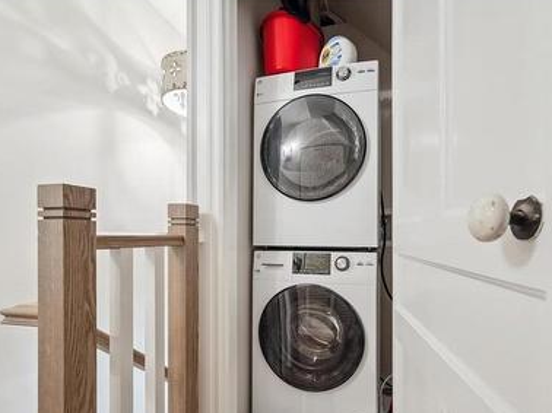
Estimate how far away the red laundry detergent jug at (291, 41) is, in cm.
170.1
